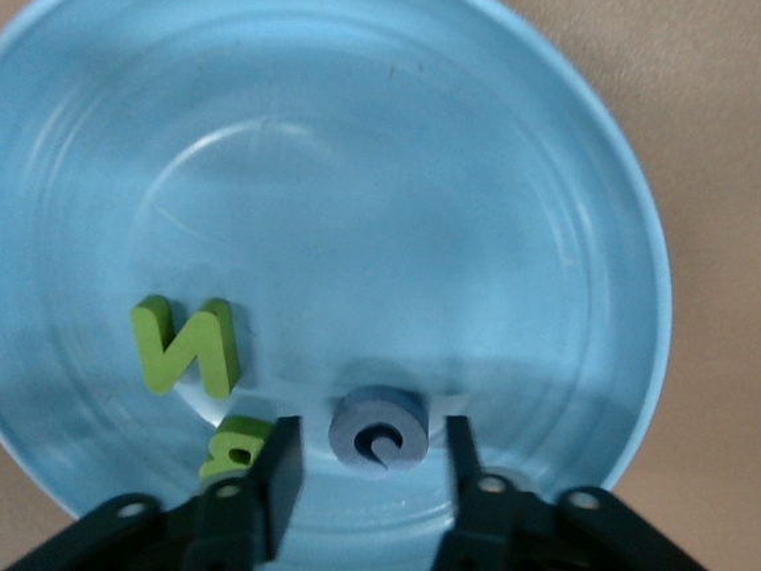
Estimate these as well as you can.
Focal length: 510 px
Operator: To turn away from the green letter @ [207, 339], should the wrist camera pan left or right?
Robot: right
Operator: Compared with the spot now at the image centre, does the green letter @ [207, 339] slip out of the picture later or earlier when the camera turns left?
Robot: later
